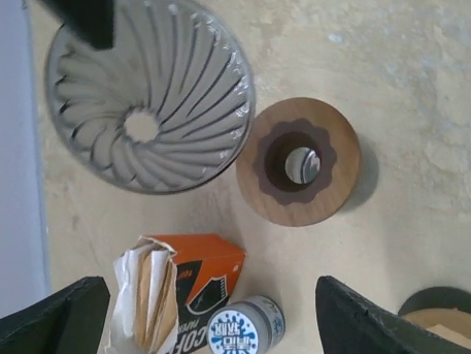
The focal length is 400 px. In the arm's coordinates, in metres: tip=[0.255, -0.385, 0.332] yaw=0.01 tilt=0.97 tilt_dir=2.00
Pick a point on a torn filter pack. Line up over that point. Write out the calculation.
Torn filter pack: at (175, 278)
Going straight down, the gripper lands at: (373, 249)
Offset right in the image ≈ -0.151 m
Offset up in the image ≈ -0.025 m
Image right, in the arm's axes = (cos(yaw), sin(yaw)) = (cos(0.01), sin(0.01)) = (1.000, 0.010)
Image up, in the arm's axes = (-sin(yaw), cos(yaw)) = (-0.010, 1.000)
Move = offset right × image right + offset up × image up = -0.151 × (1.000, 0.010) + (-0.025) × (-0.010, 1.000) = (-0.151, -0.027) m
Target = tip + move = (0.255, -0.385) + (-0.151, -0.027) = (0.104, -0.412) m
Length of the move = √((-0.151)² + (-0.027)²) = 0.153 m
Lined up before moving (within 0.02 m)? 0.153 ≥ 0.02, so no
